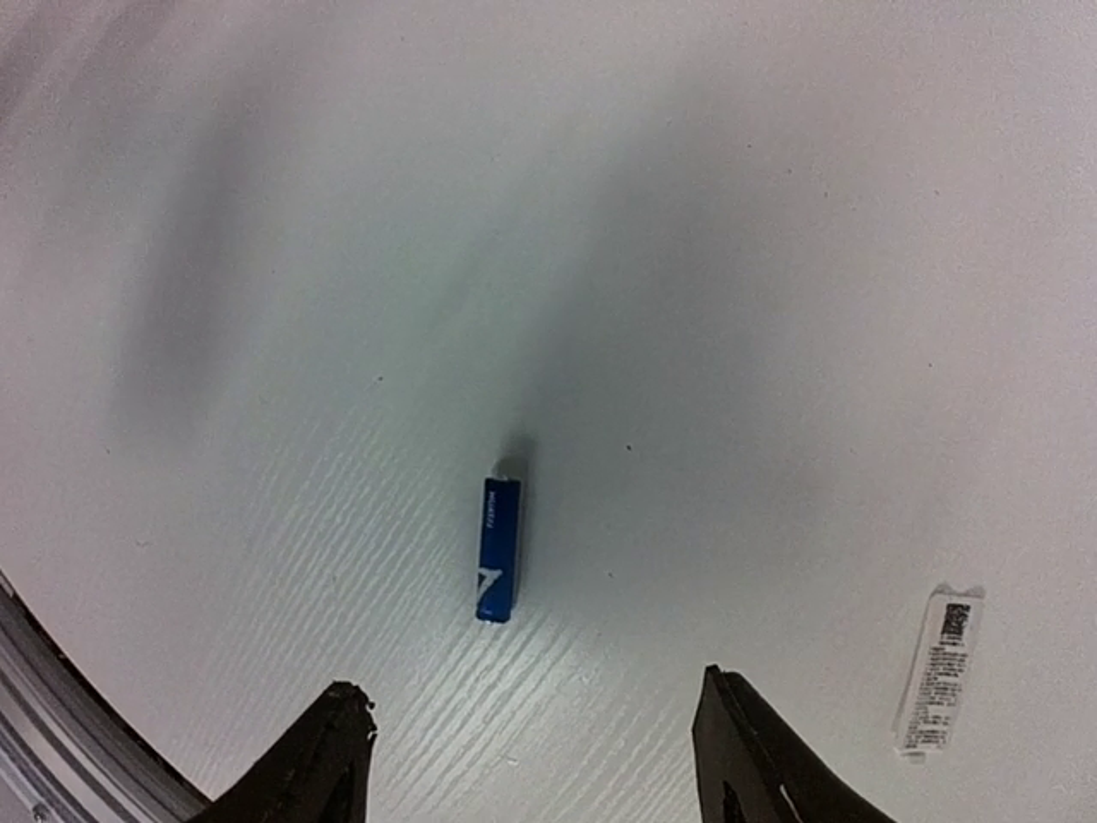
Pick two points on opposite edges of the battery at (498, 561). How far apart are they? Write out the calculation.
Physical size ≈ 4.3 cm
Edge pixels: (495, 623), (503, 479)
Size in pixels = √((503 − 495)² + (623 − 479)²) = 144 px
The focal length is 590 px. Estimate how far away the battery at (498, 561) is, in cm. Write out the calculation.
Depth = focal length × physical size ÷ size in pixels = 590 × 4.3 ÷ 144 = 17.6 cm
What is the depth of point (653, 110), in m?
0.172
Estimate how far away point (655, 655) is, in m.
0.167
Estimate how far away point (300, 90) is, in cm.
18.6
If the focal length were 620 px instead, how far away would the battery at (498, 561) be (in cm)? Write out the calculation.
Depth = focal length × physical size ÷ size in pixels = 620 × 4.3 ÷ 144 = 18.5 cm
